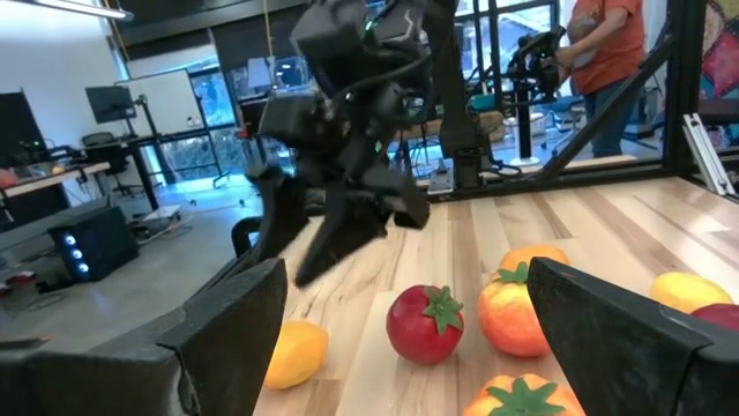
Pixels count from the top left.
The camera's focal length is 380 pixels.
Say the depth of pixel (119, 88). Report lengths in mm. Around 3636 mm.
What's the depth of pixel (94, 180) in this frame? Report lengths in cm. Around 343.7 cm.
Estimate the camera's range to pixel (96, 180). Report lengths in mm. Around 3455 mm.
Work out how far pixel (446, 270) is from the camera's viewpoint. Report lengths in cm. Around 49.1 cm.
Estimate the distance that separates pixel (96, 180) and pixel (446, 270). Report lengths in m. Around 4.012 m.
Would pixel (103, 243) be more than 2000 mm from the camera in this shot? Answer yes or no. Yes.
